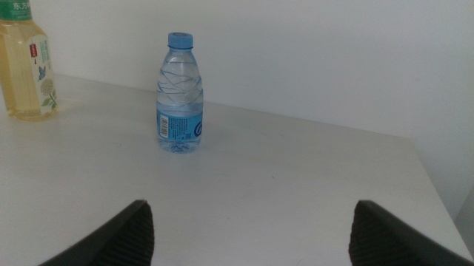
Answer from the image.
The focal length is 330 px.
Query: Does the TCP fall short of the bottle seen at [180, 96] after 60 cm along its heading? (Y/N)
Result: N
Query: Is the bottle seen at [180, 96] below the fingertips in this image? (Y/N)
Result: N.
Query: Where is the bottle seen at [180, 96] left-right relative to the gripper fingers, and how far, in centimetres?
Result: It comes to 8.3 cm to the left.
